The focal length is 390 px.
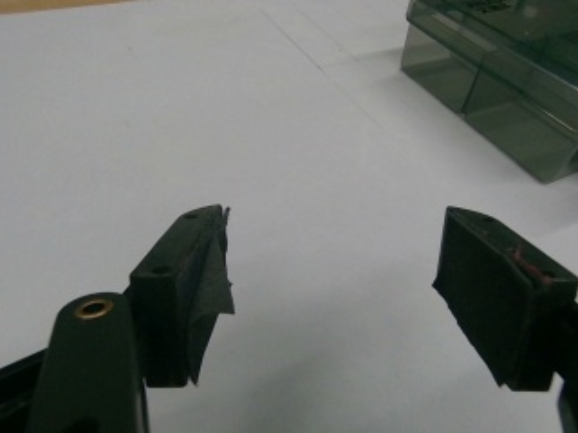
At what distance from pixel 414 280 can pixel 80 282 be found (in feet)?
0.56

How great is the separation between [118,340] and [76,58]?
1.236ft

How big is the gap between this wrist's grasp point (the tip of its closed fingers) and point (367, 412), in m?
0.10

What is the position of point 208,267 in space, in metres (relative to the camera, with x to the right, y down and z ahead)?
(-0.018, 0.012, 0.091)

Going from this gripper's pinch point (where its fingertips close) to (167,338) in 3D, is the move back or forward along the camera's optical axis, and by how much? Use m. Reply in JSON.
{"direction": "back", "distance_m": 0.040}

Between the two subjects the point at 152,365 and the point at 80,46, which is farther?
the point at 80,46

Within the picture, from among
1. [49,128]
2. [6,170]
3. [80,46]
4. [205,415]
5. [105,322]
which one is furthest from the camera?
[80,46]

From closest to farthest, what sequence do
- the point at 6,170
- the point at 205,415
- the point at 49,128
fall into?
the point at 205,415
the point at 6,170
the point at 49,128

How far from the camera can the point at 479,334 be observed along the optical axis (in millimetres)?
81

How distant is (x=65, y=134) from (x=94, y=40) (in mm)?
192

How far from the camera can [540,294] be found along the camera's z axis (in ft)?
0.21

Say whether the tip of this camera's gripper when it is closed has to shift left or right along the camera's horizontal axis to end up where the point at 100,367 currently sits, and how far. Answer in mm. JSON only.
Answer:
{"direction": "left", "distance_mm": 38}

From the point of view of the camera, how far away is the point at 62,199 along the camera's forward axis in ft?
0.67

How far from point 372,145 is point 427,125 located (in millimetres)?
54

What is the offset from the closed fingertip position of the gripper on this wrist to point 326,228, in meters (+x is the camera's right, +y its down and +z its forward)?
(0.012, 0.000, 0.136)

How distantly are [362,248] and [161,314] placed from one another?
18.1 centimetres

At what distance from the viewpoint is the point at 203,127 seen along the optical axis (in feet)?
1.03

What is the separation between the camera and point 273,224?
247mm

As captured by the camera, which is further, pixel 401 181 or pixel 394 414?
pixel 401 181

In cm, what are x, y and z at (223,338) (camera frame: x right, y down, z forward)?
(-3.0, 5.6, 18.2)

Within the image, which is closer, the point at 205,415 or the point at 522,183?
the point at 205,415

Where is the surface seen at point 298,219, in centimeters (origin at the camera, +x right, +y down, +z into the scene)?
(0.6, 0.2, 25.3)

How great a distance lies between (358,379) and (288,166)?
0.517ft

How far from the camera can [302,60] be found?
395 millimetres

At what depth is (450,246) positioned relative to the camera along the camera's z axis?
3.72 inches

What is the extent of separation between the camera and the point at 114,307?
0.07 metres

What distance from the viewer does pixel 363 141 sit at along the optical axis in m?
0.31
